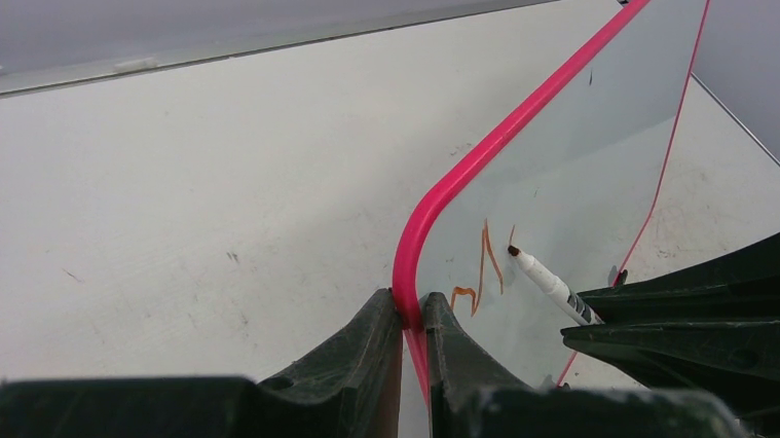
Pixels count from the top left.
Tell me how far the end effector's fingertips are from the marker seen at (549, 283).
8.2 centimetres

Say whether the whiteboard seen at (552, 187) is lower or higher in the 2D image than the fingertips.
higher

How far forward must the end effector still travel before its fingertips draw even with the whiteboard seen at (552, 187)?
7.2 centimetres

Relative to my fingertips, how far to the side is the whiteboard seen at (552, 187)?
6.2 centimetres to the right

